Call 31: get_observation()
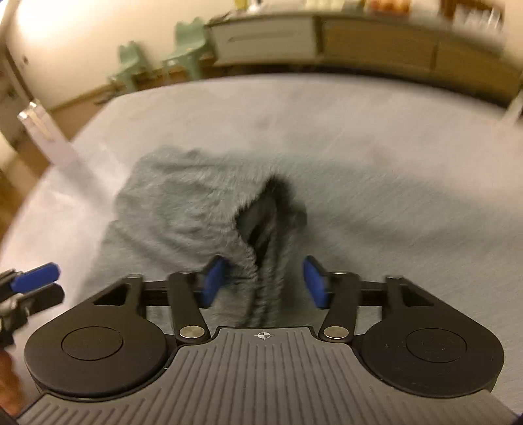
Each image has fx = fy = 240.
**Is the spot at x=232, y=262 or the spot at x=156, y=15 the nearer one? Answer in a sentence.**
When the spot at x=232, y=262 and the spot at x=156, y=15 are compared by distance to the camera, the closer is the spot at x=232, y=262.

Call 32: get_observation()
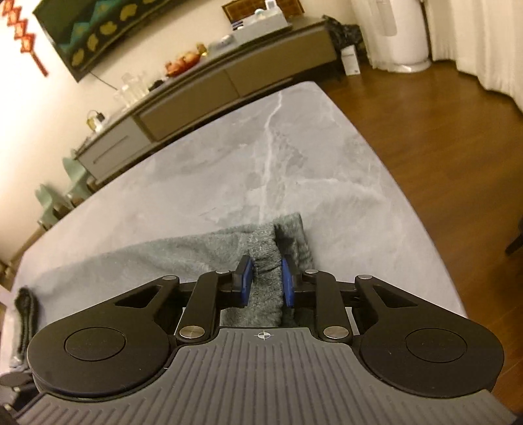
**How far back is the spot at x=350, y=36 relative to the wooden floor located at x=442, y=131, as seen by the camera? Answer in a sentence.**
Compared with the wooden floor located at x=442, y=131, the spot at x=350, y=36 is farther from the lens by 387 millimeters.

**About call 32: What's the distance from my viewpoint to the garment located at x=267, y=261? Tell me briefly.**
The garment located at x=267, y=261 sits 147 millimeters from the camera.

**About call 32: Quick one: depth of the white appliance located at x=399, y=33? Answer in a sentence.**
From the look of it, the white appliance located at x=399, y=33 is 917 millimeters from the camera.

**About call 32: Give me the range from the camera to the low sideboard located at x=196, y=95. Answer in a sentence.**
In camera coordinates, the low sideboard located at x=196, y=95 has a depth of 1154 millimeters.

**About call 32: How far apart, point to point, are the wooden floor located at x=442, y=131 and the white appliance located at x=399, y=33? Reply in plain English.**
Straight-line distance, the wooden floor located at x=442, y=131 to the white appliance located at x=399, y=33: 670 millimeters.

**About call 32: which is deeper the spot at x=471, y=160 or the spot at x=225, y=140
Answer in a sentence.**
Of the pair the spot at x=471, y=160 and the spot at x=225, y=140, the one farther out is the spot at x=471, y=160.

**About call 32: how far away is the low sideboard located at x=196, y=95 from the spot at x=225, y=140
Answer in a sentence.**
The low sideboard located at x=196, y=95 lies at a distance from the spot at x=225, y=140 of about 995 millimeters.

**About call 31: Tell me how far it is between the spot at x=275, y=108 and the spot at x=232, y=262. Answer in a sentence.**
The distance separating the spot at x=275, y=108 and the spot at x=232, y=262 is roughly 297 millimeters.

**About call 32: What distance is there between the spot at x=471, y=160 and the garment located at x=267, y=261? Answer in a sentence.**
Between the spot at x=471, y=160 and the garment located at x=267, y=261, the distance is 888 millimeters.

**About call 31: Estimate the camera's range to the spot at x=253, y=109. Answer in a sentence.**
Along the camera's viewing axis, the spot at x=253, y=109 is 372 millimeters out.

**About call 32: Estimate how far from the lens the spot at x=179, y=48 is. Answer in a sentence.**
The range from the camera to the spot at x=179, y=48 is 1253 millimeters.

